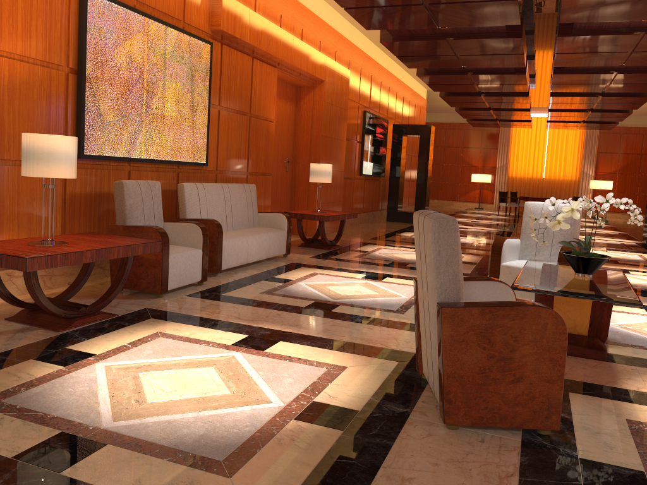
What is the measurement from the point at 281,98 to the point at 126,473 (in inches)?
312

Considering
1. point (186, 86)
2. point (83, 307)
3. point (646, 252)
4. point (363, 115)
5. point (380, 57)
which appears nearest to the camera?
point (83, 307)

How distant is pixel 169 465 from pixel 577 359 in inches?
109

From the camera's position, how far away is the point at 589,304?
367 cm

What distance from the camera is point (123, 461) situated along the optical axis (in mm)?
2100

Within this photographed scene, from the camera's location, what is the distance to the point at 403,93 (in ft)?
52.1

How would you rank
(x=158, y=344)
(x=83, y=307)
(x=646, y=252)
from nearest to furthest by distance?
(x=158, y=344), (x=83, y=307), (x=646, y=252)

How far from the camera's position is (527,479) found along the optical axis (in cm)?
215

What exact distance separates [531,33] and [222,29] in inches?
283

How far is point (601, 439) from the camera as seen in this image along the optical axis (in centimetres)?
252

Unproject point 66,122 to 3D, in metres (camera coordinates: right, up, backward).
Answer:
(-2.19, 0.83, -4.76)

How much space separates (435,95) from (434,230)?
18482 mm

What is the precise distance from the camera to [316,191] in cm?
990

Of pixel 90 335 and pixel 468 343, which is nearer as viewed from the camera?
pixel 468 343

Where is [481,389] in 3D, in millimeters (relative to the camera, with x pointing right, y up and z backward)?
(698, -750, -2470)

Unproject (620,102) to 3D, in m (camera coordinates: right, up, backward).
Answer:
(7.24, 2.87, -13.66)

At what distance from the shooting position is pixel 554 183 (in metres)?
23.6

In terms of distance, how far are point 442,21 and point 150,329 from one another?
585 centimetres

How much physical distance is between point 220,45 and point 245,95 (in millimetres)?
844

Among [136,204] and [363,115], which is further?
[363,115]

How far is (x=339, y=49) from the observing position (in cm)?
1077

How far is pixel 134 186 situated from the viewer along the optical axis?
4.96 meters

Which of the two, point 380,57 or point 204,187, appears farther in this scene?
point 380,57
